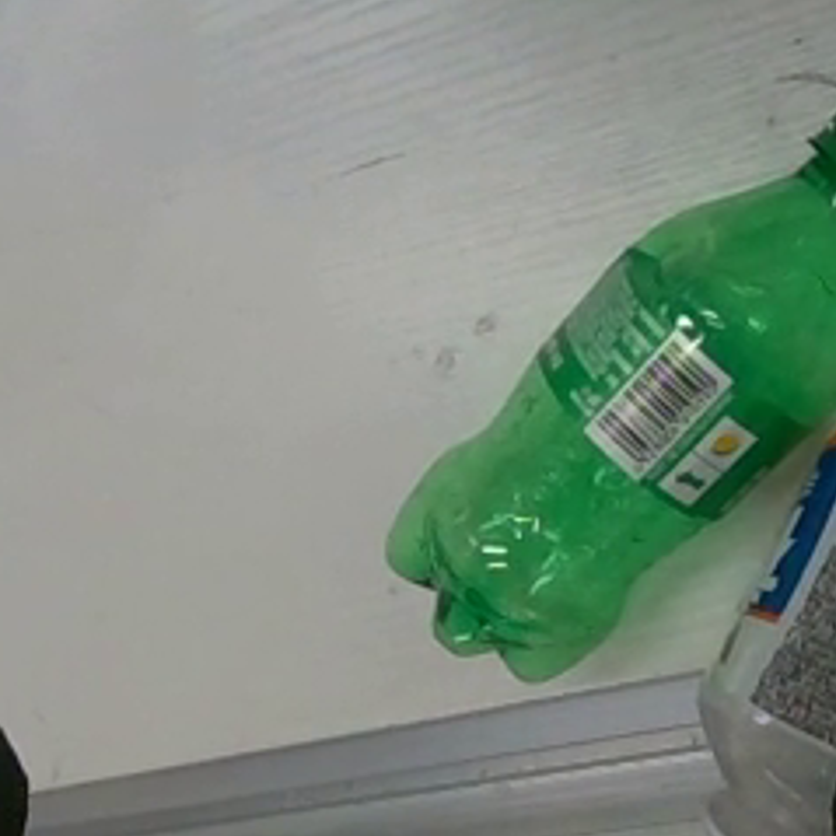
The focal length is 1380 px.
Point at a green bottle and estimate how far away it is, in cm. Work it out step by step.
Pixel: (701, 358)
Edges: (591, 290), (769, 468)
Size in pixels = √((769 − 591)² + (468 − 290)²) = 252 px
Physical size ≈ 5.8 cm
Distance from the camera = focal length × physical size ÷ size in pixels = 1380 × 5.8 ÷ 252 = 31.8 cm
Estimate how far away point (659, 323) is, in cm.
29.8
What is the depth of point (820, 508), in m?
0.301
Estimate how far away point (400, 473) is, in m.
0.388
